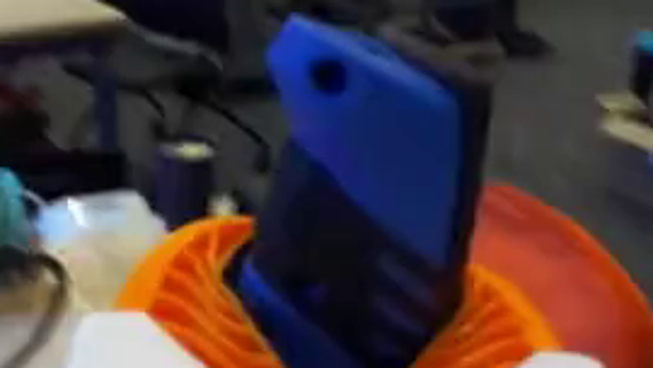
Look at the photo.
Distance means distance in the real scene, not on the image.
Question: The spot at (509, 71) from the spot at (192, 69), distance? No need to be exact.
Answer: About 6 ft.

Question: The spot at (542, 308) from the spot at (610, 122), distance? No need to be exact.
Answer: About 9 ft.

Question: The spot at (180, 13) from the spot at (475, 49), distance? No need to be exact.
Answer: About 7 ft.

